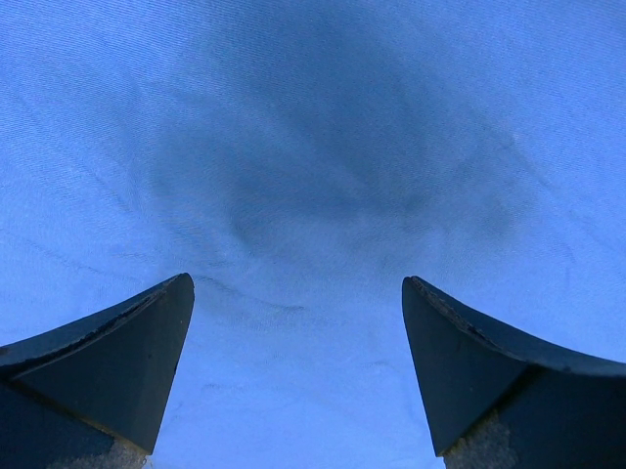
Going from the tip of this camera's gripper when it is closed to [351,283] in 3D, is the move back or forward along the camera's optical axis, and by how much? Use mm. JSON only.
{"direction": "forward", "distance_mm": 42}

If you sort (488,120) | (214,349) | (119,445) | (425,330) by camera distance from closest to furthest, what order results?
1. (119,445)
2. (425,330)
3. (488,120)
4. (214,349)

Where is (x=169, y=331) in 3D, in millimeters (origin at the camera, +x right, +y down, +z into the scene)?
(-46, 30, 125)

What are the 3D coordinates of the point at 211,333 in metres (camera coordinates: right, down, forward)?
(-0.056, 0.053, 0.216)

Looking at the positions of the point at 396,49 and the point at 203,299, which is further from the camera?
the point at 203,299

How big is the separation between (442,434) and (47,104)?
0.590ft

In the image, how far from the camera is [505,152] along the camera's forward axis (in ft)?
0.486

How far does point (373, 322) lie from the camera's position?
0.206 meters

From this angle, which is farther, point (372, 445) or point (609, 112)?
point (372, 445)

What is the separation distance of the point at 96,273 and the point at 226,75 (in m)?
0.125

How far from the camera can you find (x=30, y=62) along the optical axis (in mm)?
139

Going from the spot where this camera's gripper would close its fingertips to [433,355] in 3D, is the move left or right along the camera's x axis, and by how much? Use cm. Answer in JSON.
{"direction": "right", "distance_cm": 4.1}

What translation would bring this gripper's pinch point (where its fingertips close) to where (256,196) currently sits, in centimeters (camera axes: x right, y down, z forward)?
(-1.8, -3.5, 1.7)

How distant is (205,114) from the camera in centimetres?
14.6

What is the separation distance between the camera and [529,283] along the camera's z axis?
18.4 cm

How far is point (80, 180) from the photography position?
0.166m

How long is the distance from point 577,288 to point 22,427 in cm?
21.4

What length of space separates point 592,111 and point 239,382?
8.85 inches

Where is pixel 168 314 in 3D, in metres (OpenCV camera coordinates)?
(-0.046, 0.024, 0.124)

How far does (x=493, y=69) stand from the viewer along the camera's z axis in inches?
5.19

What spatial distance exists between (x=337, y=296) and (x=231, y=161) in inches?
3.38

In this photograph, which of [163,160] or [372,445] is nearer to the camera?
[163,160]

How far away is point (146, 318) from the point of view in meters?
0.108

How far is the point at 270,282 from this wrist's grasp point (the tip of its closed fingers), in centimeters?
4.7

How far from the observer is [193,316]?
21.0 centimetres

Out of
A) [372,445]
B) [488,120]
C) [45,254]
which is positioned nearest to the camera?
[488,120]

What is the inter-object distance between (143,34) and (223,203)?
69 millimetres
